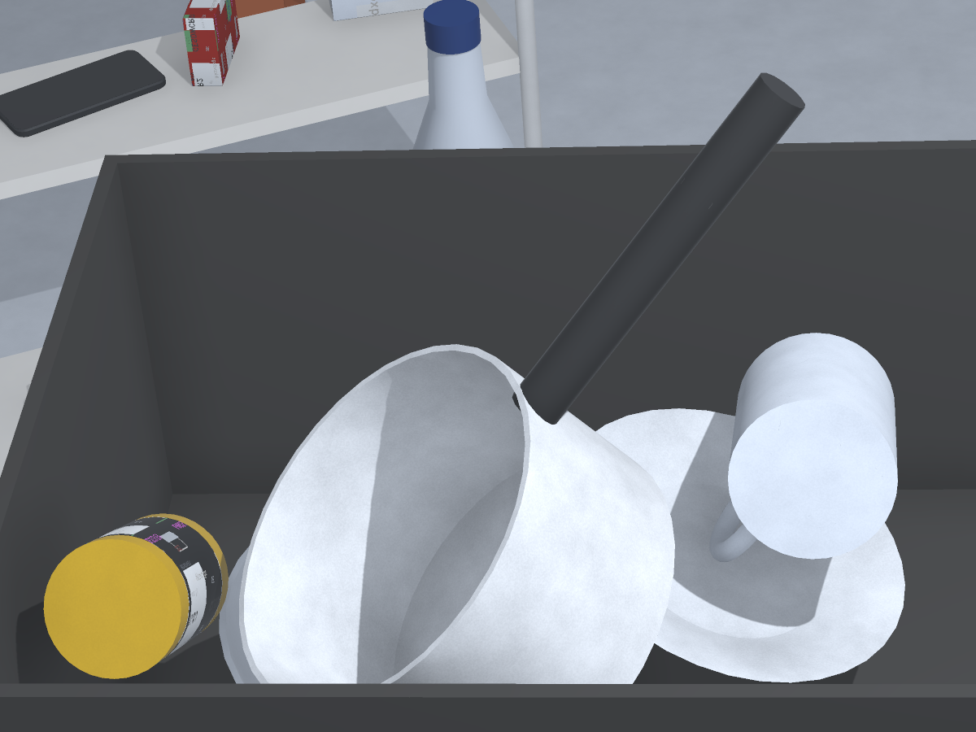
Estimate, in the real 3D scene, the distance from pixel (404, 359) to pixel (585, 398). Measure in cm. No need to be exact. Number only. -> 29
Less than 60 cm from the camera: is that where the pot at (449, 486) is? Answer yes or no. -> No.
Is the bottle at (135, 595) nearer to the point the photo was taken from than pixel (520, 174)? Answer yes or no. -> Yes.
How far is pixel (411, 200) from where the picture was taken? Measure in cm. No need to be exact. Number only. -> 145
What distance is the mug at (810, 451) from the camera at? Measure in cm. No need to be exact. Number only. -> 131
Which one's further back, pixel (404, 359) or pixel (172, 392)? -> pixel (172, 392)
